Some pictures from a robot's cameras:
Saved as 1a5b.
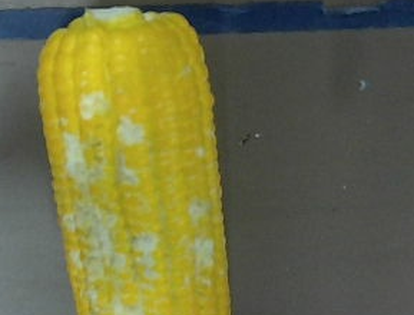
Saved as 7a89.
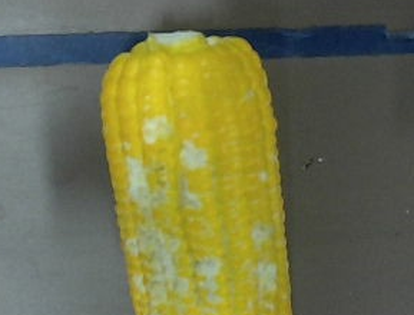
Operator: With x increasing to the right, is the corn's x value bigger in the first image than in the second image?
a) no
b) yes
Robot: a
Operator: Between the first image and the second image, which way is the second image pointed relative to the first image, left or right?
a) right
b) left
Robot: b
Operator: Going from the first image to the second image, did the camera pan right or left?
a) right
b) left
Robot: b
